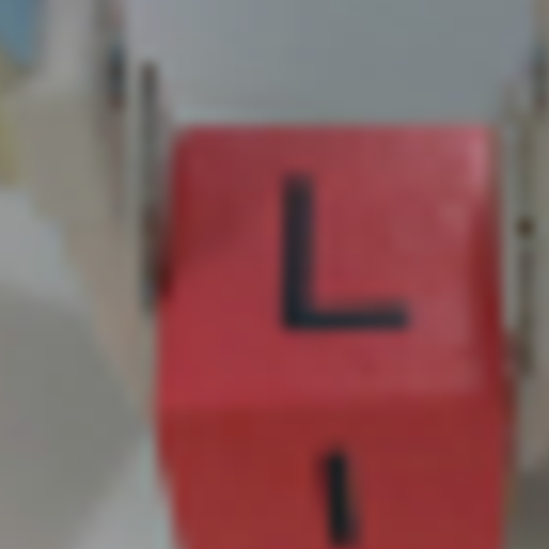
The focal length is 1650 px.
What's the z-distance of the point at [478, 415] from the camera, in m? 0.175 meters
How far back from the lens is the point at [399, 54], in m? 0.264 meters
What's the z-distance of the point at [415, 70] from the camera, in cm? 26.4 centimeters
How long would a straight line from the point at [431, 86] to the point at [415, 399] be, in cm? 10.1 centimeters
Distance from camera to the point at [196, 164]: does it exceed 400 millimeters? No
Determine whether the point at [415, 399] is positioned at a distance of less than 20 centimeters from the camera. Yes
